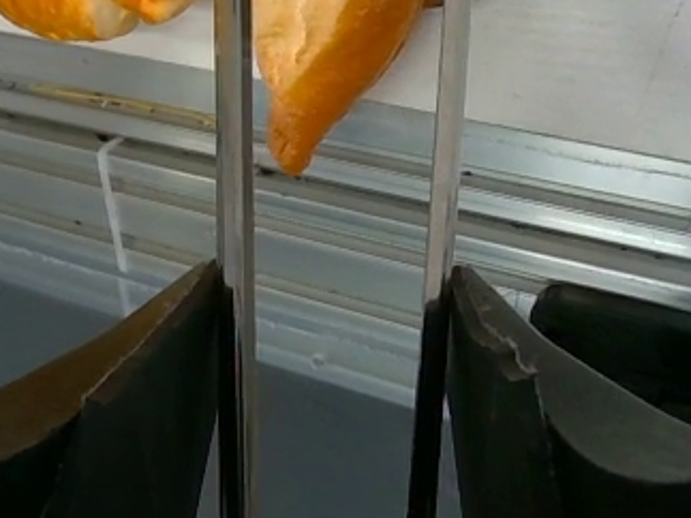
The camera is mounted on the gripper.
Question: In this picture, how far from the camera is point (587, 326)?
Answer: 29.9cm

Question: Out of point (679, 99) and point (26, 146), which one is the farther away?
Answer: point (26, 146)

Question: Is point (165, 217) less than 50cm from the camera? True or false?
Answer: true

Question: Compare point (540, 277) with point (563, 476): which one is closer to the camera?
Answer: point (563, 476)

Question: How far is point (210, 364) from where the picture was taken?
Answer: 13.5cm

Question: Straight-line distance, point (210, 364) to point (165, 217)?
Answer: 24.9cm

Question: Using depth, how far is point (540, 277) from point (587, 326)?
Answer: 2.5cm

